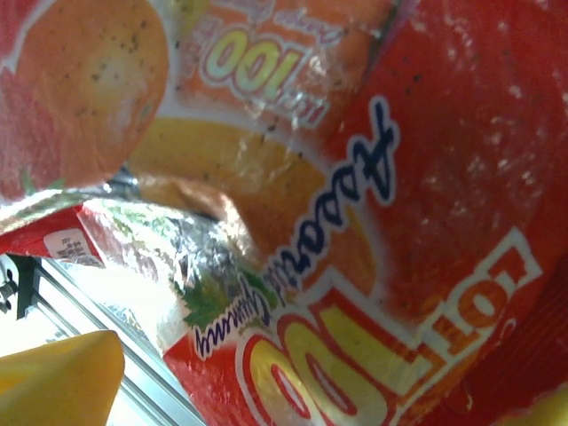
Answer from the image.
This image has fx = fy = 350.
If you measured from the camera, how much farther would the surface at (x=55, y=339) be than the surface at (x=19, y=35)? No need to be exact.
198 mm.
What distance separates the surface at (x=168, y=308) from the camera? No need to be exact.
84 mm.
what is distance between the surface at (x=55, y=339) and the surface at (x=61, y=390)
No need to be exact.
237 mm.
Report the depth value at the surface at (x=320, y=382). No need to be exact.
61 mm.
